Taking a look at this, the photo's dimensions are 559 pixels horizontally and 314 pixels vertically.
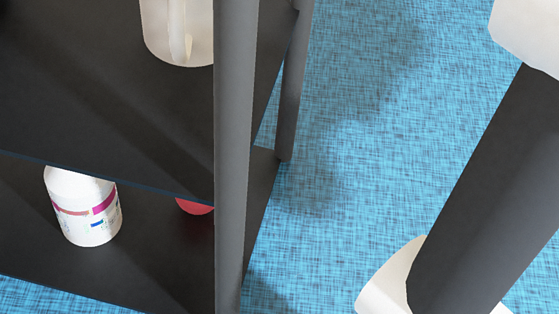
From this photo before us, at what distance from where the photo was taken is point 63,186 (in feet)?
1.694

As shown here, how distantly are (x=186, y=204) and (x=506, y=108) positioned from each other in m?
0.385

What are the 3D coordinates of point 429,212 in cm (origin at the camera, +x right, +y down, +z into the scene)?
(14.5, 5.4, 63.5)

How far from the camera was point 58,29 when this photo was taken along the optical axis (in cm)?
47.3

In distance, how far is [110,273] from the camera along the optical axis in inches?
22.27

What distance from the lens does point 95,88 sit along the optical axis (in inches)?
17.37

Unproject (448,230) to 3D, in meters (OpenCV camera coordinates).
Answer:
(0.074, 0.032, 0.287)

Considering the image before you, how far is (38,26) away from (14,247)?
0.208 meters

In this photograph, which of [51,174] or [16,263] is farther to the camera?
[16,263]

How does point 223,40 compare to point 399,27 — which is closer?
point 223,40

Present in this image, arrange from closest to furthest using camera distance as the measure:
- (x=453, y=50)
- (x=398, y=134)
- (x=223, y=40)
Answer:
(x=223, y=40) < (x=398, y=134) < (x=453, y=50)

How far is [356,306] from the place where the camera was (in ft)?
1.183

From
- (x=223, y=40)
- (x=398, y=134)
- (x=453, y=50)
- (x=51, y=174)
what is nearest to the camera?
(x=223, y=40)

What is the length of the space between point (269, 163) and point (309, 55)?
168mm

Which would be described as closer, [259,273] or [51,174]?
[51,174]

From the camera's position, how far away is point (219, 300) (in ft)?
1.563

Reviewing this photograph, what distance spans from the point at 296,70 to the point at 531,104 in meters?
0.345

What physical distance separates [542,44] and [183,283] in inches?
16.61

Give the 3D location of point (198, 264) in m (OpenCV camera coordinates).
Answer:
(-0.071, 0.094, 0.577)

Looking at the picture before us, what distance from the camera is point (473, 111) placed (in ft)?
2.369

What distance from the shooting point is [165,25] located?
0.434 meters

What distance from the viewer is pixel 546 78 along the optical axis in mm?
216

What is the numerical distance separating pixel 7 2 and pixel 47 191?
0.634ft
